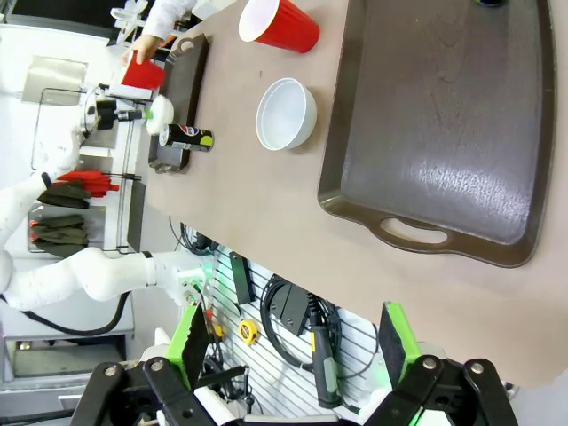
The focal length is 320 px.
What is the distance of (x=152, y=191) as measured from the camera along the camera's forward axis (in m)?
1.042

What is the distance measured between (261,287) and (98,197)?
3757mm

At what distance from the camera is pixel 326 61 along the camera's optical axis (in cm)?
46.0

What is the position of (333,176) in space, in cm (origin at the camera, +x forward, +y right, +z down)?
(43.4, 6.6, -6.0)

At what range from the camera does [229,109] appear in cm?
67.2

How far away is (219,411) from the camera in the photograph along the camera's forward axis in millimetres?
811

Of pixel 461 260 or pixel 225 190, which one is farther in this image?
pixel 225 190

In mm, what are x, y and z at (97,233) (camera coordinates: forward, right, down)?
(3883, -2560, 192)

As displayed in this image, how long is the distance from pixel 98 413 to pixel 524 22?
0.451m

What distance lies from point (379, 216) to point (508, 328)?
0.205m

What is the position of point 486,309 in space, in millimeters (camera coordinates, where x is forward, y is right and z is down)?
(286, 215, 95)

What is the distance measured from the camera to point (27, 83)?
2.822 m

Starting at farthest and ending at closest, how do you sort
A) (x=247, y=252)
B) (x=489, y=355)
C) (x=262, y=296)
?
(x=262, y=296) → (x=247, y=252) → (x=489, y=355)

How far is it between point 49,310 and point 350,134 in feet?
15.554

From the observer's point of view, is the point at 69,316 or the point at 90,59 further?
the point at 69,316

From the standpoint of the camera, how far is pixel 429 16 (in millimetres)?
324

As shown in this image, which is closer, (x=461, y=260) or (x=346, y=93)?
(x=461, y=260)

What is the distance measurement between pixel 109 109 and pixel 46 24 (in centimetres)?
385.1

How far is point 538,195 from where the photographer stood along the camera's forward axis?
9.53 inches

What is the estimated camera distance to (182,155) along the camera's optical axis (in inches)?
31.11

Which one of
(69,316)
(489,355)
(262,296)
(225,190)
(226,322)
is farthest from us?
(69,316)

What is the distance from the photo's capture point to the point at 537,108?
9.51 inches

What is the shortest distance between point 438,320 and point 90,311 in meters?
4.786
